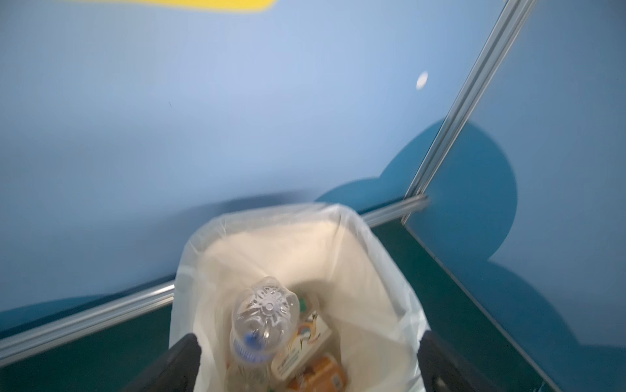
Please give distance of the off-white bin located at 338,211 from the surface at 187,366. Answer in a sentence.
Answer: I'd say 25.4 centimetres.
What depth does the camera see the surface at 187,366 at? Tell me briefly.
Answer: Around 8.2 centimetres.
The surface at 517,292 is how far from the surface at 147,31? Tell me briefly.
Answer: Somewhere around 79.7 centimetres.
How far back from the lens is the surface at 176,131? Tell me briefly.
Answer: Depth: 28.2 centimetres.
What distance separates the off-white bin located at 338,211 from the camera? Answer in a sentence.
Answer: That's 31.5 centimetres.
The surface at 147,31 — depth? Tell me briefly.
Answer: Somewhere near 21.3 centimetres.
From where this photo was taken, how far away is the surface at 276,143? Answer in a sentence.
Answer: The surface at 276,143 sits about 36.5 centimetres away.
